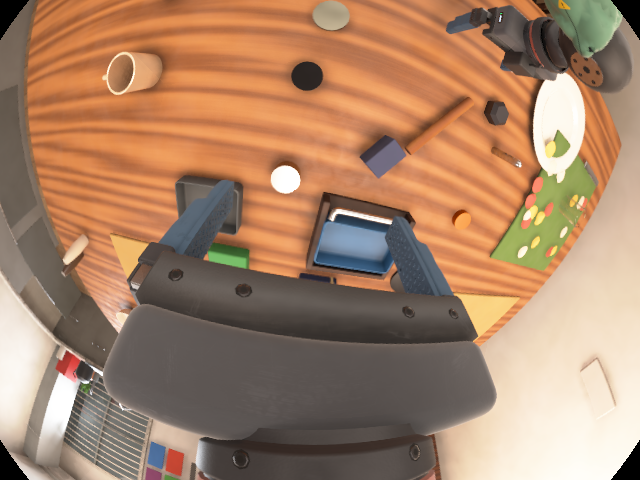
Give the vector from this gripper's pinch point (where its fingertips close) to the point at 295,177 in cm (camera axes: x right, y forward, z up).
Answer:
(-3.6, 20.8, 8.2)

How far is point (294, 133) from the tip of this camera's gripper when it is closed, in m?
0.25

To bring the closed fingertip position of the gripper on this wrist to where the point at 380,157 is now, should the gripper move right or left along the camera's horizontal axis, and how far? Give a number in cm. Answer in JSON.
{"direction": "right", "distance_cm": 9.5}

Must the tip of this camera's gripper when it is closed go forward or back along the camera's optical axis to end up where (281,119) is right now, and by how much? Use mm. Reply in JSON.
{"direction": "forward", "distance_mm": 174}

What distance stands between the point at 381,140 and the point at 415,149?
0.190 ft

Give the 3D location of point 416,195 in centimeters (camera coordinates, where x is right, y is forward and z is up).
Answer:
(18.8, 41.0, 8.7)

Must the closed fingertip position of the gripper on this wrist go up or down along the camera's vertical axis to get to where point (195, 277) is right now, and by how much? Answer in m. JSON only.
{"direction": "down", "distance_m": 0.031}

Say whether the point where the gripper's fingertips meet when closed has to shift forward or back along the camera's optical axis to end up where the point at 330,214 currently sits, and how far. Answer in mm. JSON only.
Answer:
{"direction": "forward", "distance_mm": 227}

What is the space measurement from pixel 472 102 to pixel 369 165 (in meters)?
0.23

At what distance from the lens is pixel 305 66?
25.7cm

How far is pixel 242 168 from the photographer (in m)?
0.37

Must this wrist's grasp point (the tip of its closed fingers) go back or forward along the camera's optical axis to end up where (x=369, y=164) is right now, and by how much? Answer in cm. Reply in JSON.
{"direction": "forward", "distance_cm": 17.4}

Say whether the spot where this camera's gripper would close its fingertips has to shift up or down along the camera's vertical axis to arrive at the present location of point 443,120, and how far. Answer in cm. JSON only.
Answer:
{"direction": "up", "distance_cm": 17.6}

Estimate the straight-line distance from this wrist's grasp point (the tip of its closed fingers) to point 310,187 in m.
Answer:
0.26

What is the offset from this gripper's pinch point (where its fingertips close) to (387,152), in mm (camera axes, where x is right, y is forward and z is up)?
(105, 164, 112)

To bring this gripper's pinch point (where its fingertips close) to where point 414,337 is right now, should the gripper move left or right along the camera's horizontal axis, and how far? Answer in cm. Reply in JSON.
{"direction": "right", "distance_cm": 3.1}

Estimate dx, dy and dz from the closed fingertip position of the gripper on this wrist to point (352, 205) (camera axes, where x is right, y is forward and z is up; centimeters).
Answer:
(6.4, 26.3, 4.4)

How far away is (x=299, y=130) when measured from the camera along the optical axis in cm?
33.7

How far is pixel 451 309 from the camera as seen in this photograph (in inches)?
2.80
